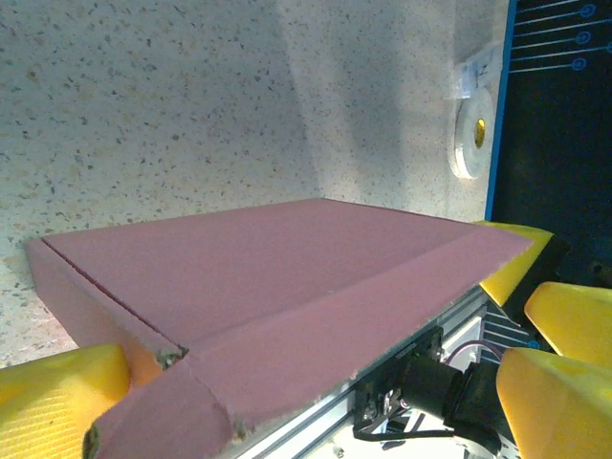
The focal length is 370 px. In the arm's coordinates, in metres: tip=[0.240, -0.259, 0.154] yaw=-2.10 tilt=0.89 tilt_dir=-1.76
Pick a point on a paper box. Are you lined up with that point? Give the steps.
Paper box: at (269, 301)
Where the gripper would land, going straight down: (311, 365)
Offset right in the image: about 0.006 m (measured in the arm's xy plane; from this camera angle, the point appears left of the landing spot)
Offset up in the image: about 0.010 m
Image right, in the arm's axes = (cos(yaw), sin(yaw)) = (cos(-2.10), sin(-2.10)) = (-0.505, -0.863)
Image up, in the arm's axes = (-sin(yaw), cos(yaw)) = (0.863, -0.505)
Move = offset right * image right + offset up * image up = 0.006 * (-0.505, -0.863) + 0.010 * (0.863, -0.505) = (0.006, -0.010) m
Target = tip + move = (0.240, -0.259) + (0.006, -0.010) = (0.246, -0.269) m
Length of the move = sqrt(0.006^2 + (-0.010)^2) = 0.012 m
Lined up (within 0.02 m)? 0.012 < 0.02, so yes
